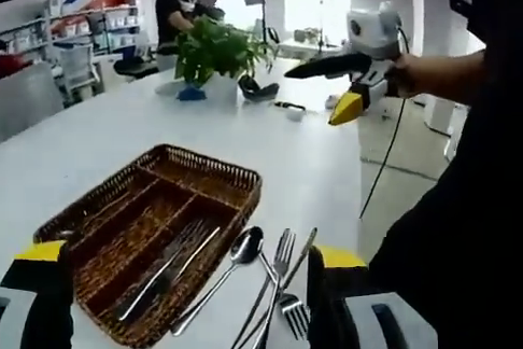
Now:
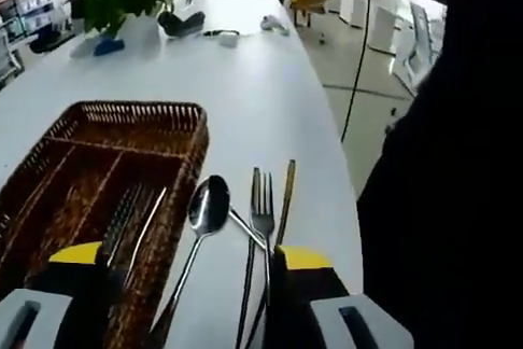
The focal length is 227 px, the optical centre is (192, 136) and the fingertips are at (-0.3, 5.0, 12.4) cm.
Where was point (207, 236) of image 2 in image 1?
[240, 266]
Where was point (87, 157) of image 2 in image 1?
[166, 190]
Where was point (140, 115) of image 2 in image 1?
[212, 169]
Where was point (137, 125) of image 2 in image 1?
[207, 175]
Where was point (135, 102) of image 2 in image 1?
[210, 158]
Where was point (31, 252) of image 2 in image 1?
[102, 244]
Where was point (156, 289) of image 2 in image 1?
[195, 289]
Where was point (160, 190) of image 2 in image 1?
[215, 228]
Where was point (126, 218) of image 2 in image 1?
[185, 240]
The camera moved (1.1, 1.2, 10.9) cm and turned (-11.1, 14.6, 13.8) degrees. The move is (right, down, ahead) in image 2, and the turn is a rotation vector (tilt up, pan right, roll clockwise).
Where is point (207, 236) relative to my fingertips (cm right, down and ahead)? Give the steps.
In image 1: (240, 266)
Lens distortion: too large to triangulate
Depth by eye ~ 22.1 cm
Right of the camera ~ 1.6 cm
Down from the camera ~ 10.5 cm
Offset = (right, down, depth) - fingertips = (1.6, 10.5, 22.1) - (-0.3, 5.0, 12.4) = (1.9, 5.5, 9.7) cm
Would closing now pinch that exact spot? no
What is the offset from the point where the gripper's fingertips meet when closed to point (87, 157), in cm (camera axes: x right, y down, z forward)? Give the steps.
In image 1: (166, 190)
Lens distortion: too large to triangulate
Depth by eye ~ 29.9 cm
Right of the camera ~ -14.9 cm
Down from the camera ~ 3.1 cm
Offset = (right, down, depth) - fingertips = (-14.9, 3.1, 29.9) - (-0.3, 5.0, 12.4) = (-14.6, -1.9, 17.5) cm
Would closing now pinch that exact spot? no
